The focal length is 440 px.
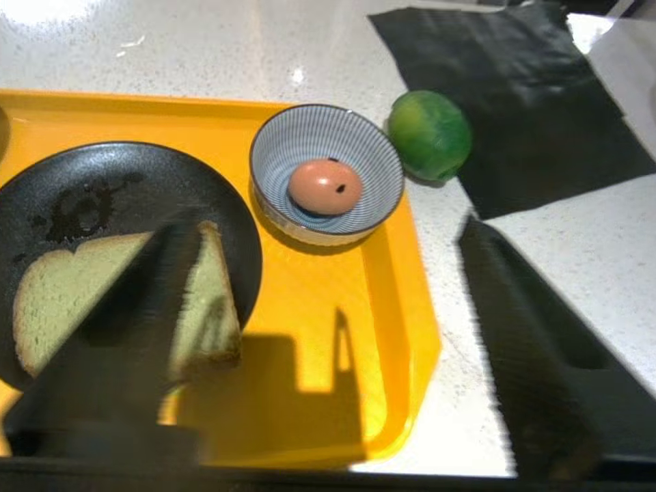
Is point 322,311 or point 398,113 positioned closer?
point 322,311

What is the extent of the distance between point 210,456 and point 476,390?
0.649ft

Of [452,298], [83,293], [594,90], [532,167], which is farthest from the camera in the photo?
[594,90]

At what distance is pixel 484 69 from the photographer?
1.682ft

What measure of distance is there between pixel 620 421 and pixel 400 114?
0.344 metres

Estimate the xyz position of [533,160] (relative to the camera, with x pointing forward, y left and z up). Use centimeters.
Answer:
(46.5, -20.7, 8.8)

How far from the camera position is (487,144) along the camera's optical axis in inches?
18.11

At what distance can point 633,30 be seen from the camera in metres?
0.630

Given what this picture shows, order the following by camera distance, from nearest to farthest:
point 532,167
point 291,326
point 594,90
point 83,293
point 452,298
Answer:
point 83,293, point 291,326, point 452,298, point 532,167, point 594,90

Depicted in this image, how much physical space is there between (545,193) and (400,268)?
0.207 meters

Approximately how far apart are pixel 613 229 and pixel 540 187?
0.263ft

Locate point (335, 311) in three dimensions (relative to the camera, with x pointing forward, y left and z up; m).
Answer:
(0.339, -0.005, -0.049)

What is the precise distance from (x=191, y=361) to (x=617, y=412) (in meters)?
0.233

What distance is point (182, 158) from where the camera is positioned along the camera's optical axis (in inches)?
13.53

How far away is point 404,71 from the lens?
0.483 m

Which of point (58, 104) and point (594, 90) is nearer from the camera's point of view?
point (58, 104)

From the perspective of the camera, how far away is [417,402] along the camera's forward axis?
29.9cm

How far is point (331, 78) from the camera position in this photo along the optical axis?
0.452 meters

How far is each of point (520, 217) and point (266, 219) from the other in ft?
0.784

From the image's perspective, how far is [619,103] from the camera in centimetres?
54.4

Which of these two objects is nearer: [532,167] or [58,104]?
[58,104]

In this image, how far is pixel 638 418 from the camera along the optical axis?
74 millimetres

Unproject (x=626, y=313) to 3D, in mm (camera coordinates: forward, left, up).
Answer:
(406, -260, -59)
